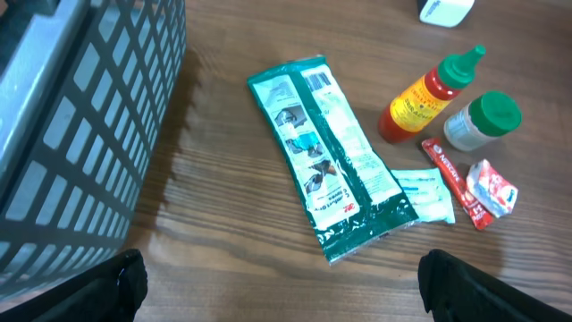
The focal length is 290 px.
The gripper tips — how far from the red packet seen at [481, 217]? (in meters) Straight-line range from the fingertips to the red packet seen at [481, 217]: 0.446m.
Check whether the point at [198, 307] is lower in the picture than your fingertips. Yes.
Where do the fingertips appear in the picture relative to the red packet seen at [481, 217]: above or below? In the picture, the fingertips are below the red packet seen at [481, 217].
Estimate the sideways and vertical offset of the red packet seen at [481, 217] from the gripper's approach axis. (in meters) In the gripper's own frame, pointing the fingers straight at the red packet seen at [481, 217] calls for a shift of 0.290m to the right and 0.192m down.
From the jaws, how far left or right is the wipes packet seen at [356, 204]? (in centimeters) To line the gripper up with the wipes packet seen at [356, 204], it needs to move 9.0cm to the right.
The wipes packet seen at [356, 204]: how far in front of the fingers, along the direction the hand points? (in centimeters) The axial distance from the jaws to the wipes packet seen at [356, 204] is 24.4cm.
